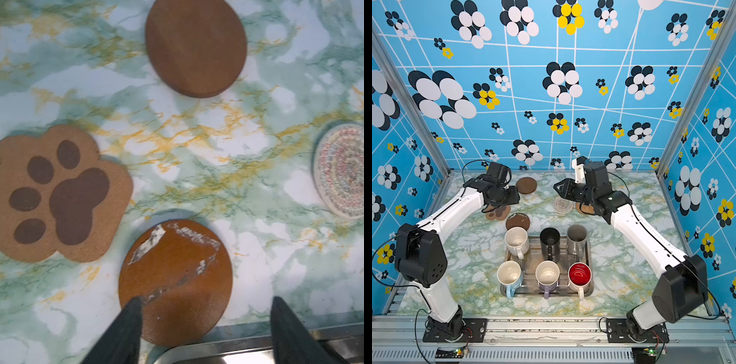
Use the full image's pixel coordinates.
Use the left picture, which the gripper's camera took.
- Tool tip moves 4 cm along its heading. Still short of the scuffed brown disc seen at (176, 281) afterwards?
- yes
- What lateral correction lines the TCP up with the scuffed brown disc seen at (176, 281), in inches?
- left 1.0 in
